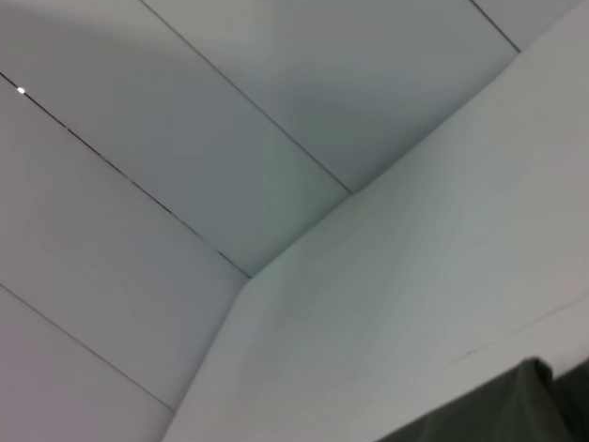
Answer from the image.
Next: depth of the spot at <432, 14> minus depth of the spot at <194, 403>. -16.9cm
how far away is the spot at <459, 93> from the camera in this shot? 96.8cm
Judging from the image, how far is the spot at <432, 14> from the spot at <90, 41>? 62.0cm
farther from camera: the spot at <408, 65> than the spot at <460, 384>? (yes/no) Yes
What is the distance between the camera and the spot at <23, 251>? 104.8cm
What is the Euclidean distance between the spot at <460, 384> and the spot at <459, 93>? 63.7cm
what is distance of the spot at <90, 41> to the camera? 107.3cm
